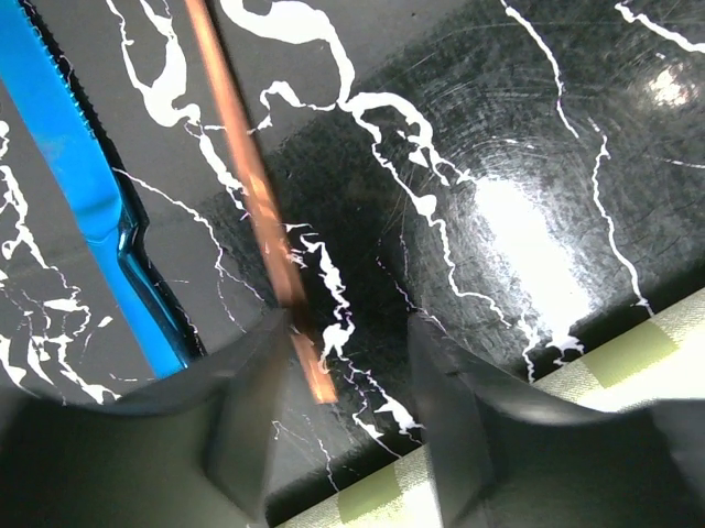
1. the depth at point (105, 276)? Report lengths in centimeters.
15.4
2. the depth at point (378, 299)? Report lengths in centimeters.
15.2
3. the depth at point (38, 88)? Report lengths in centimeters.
13.7
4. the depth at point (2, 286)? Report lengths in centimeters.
15.8
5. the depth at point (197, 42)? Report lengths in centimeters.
13.4
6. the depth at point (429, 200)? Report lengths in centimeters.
14.2
